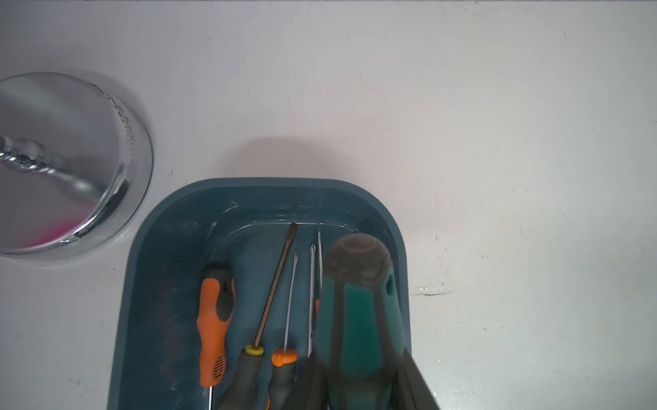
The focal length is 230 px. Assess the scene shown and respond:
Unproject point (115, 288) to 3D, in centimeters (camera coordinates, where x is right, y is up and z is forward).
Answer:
(-18.0, -6.7, 20.7)

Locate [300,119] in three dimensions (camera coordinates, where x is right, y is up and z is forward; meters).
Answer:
(-0.026, 0.079, 0.238)

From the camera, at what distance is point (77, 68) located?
0.255 meters

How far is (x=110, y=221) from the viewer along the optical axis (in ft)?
0.668

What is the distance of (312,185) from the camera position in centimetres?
15.1

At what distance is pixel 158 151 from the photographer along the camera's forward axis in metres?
0.232

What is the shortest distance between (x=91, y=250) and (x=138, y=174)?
0.239 feet

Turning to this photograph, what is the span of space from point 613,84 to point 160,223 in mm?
444

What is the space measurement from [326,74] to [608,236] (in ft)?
1.035

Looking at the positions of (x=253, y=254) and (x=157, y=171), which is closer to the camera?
(x=253, y=254)

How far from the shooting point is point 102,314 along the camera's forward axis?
20.4 centimetres

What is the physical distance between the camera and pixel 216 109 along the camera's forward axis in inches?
9.56

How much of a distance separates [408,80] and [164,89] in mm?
246

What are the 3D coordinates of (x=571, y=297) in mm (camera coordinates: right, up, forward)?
(224, -80, 192)

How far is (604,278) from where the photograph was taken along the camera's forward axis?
0.637ft

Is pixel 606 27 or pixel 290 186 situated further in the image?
pixel 606 27

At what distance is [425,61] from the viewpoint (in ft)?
0.813

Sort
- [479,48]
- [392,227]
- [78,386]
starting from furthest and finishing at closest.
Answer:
[479,48]
[78,386]
[392,227]

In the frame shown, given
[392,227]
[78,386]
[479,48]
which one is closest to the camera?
[392,227]

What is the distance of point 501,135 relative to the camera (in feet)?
0.746

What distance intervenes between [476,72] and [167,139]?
0.320m

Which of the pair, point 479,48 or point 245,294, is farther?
point 479,48

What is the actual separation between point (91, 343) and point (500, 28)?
1.593 ft
